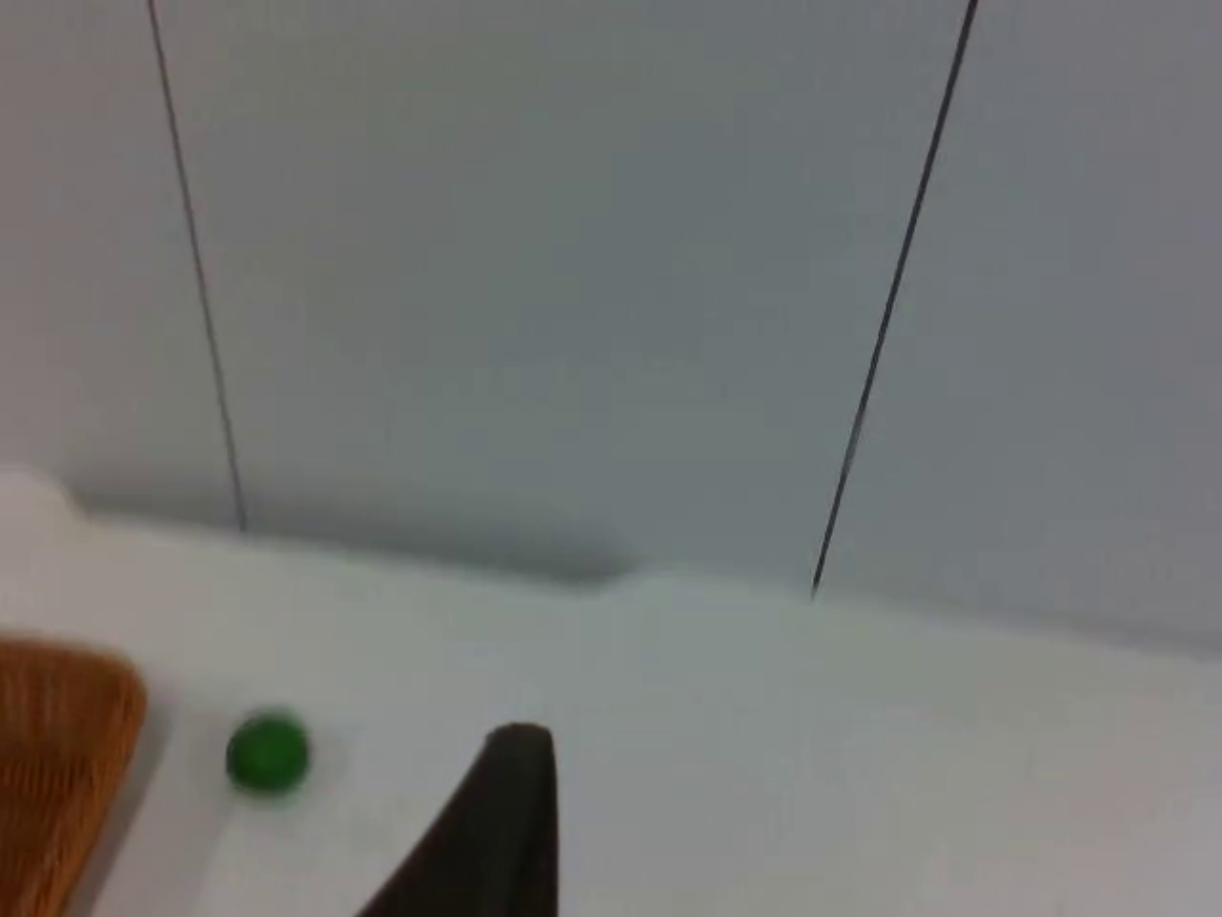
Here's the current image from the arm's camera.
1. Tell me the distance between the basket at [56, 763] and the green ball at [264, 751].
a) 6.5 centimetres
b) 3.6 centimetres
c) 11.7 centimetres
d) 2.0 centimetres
c) 11.7 centimetres
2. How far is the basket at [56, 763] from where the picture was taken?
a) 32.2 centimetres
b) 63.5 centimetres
b) 63.5 centimetres
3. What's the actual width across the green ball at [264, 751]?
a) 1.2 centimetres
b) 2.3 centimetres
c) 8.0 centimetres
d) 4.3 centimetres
d) 4.3 centimetres
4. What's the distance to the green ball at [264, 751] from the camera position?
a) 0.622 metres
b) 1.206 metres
a) 0.622 metres
